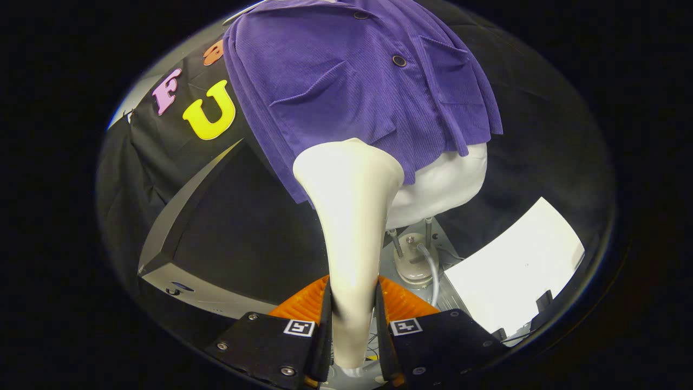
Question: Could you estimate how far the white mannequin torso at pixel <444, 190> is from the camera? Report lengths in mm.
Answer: 307

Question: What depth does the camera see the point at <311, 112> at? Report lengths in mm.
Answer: 210

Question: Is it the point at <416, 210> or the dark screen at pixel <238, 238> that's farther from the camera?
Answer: point at <416, 210>

